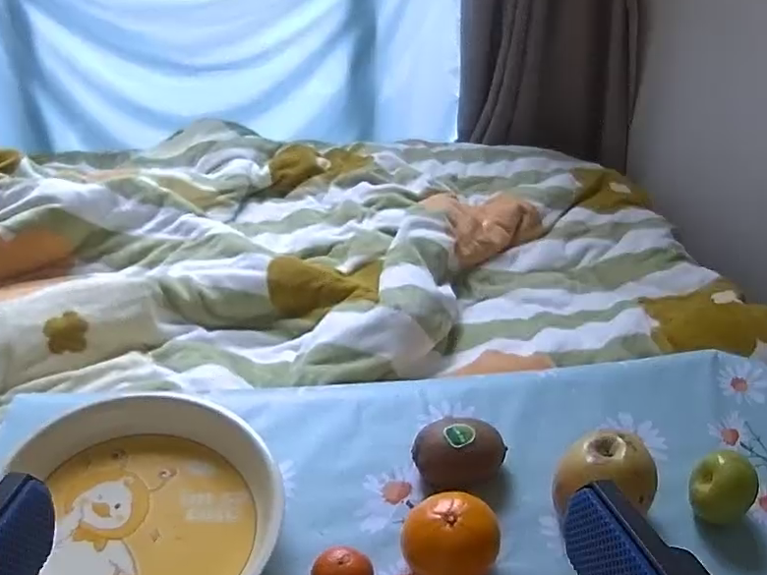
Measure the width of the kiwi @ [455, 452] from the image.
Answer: around 6.1 centimeters
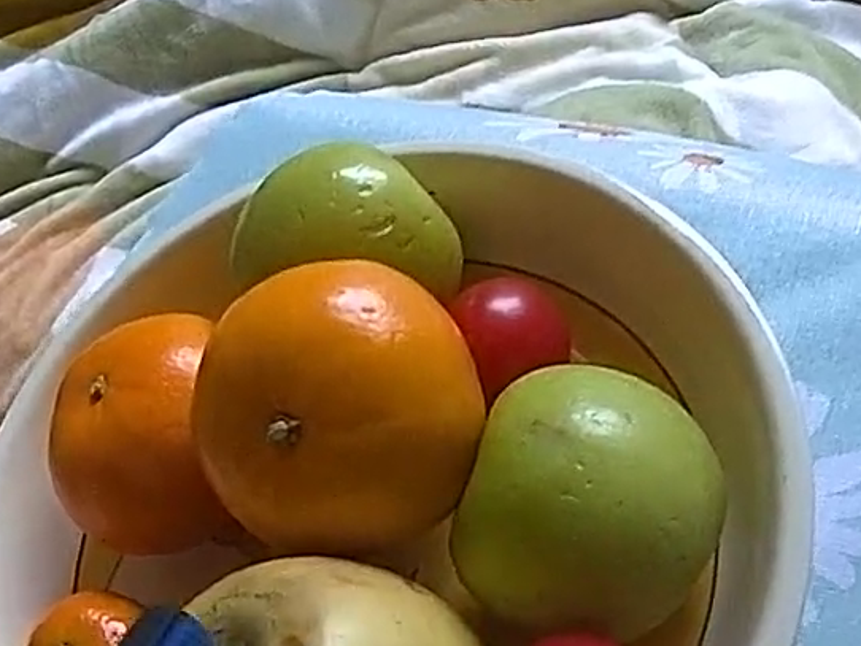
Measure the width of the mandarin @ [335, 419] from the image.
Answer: around 5.5 centimeters
